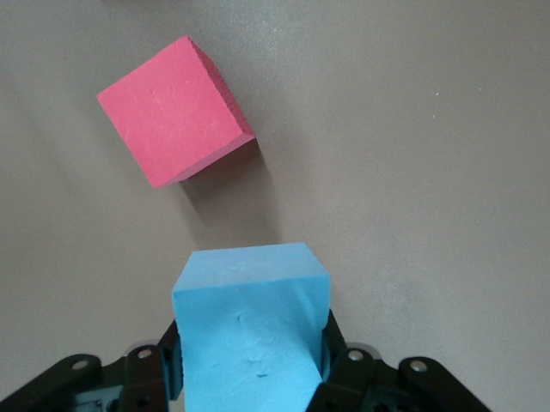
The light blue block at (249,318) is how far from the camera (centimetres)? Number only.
12.6
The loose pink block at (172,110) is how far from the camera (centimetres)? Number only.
18.3
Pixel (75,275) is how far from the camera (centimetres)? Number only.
26.9
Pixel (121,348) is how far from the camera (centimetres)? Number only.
28.0
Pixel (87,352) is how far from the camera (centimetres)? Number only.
28.3
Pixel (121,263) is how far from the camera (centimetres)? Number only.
26.5
